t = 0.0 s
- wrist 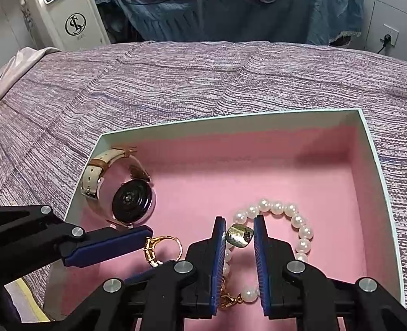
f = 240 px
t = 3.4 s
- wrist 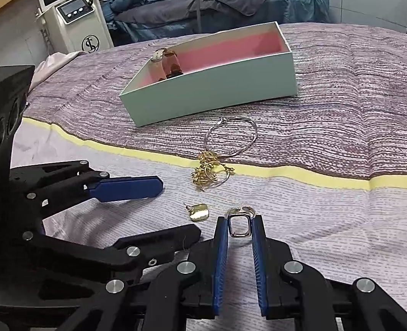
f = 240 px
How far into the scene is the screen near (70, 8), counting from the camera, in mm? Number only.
1094
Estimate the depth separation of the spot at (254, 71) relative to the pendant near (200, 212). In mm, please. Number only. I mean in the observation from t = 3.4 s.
48
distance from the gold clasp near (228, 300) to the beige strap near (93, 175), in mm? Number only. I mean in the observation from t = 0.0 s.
116
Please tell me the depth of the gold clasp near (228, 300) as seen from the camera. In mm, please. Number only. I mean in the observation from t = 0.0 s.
125
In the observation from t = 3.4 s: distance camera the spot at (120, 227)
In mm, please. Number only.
173
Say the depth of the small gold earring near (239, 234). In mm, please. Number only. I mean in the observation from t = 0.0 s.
120
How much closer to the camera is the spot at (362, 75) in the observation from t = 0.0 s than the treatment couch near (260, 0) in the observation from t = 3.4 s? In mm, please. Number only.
513
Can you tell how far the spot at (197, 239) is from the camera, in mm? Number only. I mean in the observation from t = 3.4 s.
143
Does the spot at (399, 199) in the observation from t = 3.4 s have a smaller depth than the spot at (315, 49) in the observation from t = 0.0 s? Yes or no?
Yes.
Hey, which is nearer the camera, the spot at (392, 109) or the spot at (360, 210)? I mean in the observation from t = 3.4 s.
spot at (360, 210)
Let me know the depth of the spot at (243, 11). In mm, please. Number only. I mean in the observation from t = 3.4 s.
756
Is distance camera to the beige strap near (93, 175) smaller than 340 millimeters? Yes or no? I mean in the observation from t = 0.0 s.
Yes.
